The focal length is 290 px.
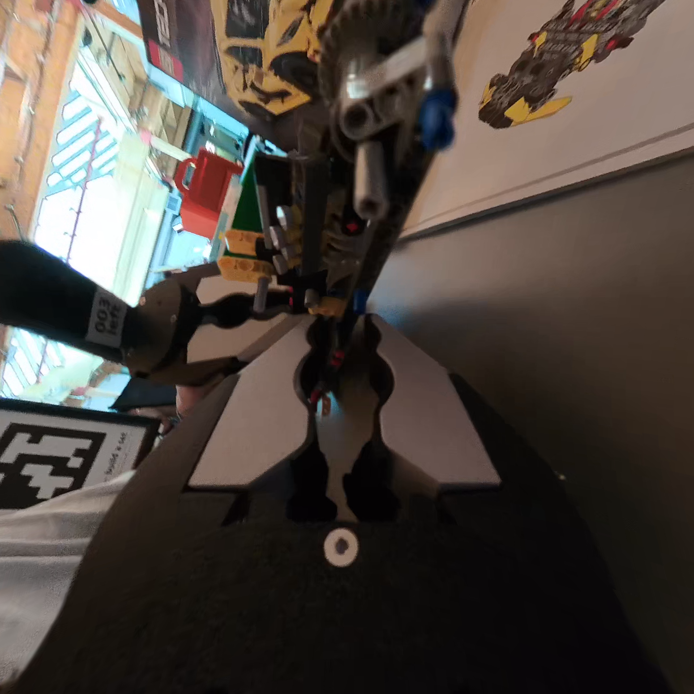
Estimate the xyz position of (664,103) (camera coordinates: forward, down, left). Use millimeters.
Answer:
(100, -84, -109)

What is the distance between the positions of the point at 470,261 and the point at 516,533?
137 millimetres

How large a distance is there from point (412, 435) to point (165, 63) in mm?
587

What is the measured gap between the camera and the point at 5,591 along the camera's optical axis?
27.6 cm

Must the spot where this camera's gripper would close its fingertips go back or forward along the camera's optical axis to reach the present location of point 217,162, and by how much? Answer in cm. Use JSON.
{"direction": "forward", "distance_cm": 112.4}

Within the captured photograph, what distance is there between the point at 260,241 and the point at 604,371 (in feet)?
0.441

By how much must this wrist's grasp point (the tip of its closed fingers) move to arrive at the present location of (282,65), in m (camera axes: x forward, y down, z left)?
(0.192, -0.318, 0.075)

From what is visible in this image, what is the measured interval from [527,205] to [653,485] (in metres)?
0.120

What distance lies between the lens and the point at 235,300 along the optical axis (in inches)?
7.92

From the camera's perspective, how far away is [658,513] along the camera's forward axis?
80 millimetres

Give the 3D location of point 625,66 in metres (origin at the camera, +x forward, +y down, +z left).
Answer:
(0.114, -0.110, -0.109)

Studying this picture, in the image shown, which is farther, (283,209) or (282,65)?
(282,65)

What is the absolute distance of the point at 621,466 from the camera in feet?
0.290

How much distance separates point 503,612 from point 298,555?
0.032 meters

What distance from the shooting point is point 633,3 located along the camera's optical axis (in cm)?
11.7

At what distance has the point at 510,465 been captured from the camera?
6.7cm

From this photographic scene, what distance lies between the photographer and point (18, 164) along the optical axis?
3686 mm

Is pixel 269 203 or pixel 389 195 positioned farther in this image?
pixel 269 203

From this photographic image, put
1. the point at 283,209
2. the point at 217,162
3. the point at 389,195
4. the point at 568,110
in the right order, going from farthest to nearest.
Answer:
the point at 217,162 → the point at 568,110 → the point at 283,209 → the point at 389,195

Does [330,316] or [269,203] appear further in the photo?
[330,316]

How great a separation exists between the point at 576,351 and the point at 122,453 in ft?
2.578

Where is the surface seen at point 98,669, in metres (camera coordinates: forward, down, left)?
(0.038, 0.042, 0.032)

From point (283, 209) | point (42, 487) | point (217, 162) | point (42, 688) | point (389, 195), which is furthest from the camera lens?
point (217, 162)

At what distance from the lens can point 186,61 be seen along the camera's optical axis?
38.5cm

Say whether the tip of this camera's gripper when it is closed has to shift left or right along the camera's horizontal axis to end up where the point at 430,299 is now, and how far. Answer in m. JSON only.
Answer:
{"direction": "right", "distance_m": 0.052}

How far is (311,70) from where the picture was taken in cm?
34.2

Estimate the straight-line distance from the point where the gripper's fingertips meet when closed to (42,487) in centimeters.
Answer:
70.8
